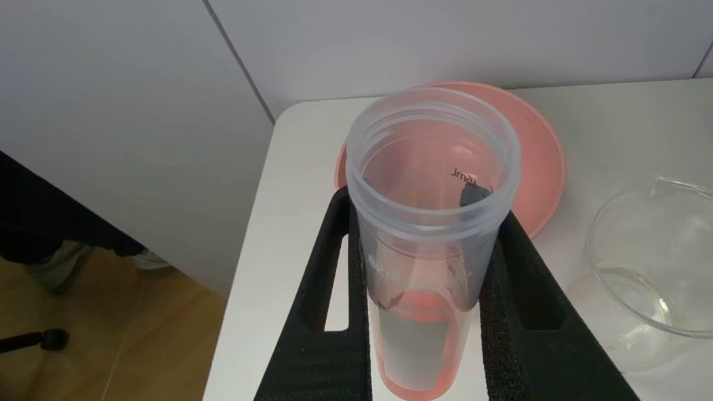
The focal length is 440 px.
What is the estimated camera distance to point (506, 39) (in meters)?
0.357

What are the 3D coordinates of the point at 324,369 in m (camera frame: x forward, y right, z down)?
(0.071, -0.005, 0.028)

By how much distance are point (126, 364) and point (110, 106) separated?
94.7 centimetres

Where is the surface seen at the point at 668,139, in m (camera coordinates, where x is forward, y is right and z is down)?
(0.340, 0.254, -0.050)

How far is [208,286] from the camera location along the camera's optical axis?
3.451 feet

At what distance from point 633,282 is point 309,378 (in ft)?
0.977

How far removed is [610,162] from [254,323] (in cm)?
31.1

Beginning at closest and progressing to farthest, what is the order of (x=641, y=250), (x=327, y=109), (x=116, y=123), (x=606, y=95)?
(x=641, y=250)
(x=606, y=95)
(x=327, y=109)
(x=116, y=123)

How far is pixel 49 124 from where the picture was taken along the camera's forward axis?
0.530m

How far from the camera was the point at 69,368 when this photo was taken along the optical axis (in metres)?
1.222

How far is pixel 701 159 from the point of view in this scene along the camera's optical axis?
1.063 feet

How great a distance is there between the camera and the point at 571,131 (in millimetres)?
363

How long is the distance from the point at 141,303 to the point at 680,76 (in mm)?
1334

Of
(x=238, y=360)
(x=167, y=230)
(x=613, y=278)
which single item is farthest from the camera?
(x=167, y=230)

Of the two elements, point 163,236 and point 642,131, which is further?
point 163,236

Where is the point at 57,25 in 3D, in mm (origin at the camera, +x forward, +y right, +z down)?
(393, -257, -151)

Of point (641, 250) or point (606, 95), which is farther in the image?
point (606, 95)

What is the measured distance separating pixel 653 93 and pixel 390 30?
0.769 feet

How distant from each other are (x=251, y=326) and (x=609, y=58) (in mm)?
369

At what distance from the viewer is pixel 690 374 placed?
256 mm

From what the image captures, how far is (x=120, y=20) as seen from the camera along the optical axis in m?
0.382

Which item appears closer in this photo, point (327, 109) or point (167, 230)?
point (327, 109)

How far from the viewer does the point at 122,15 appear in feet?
1.238
